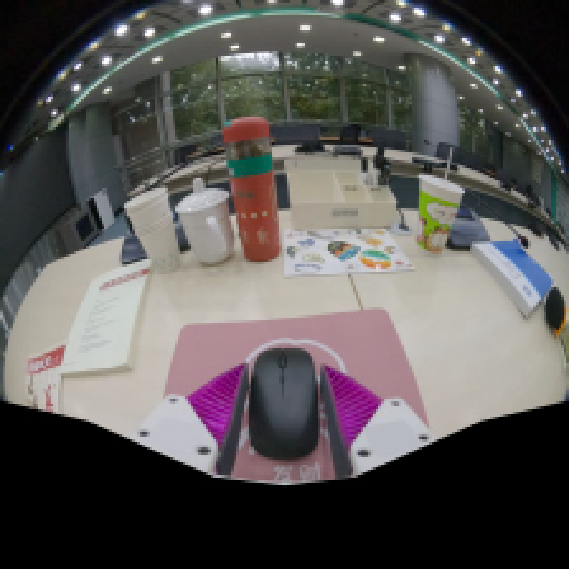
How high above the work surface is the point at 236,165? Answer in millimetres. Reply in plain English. Its height is 158 millimetres.
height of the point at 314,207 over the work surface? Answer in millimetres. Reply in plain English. Its height is 48 millimetres.
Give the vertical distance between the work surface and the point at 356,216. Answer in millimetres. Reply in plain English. It's 26 millimetres up.
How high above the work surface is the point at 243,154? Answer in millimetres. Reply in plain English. Its height is 172 millimetres.
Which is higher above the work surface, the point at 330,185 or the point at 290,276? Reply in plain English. The point at 330,185 is higher.
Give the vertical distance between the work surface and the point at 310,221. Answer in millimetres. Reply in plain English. It's 21 millimetres up.
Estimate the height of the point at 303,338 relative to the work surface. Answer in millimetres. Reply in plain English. Its height is 0 millimetres.
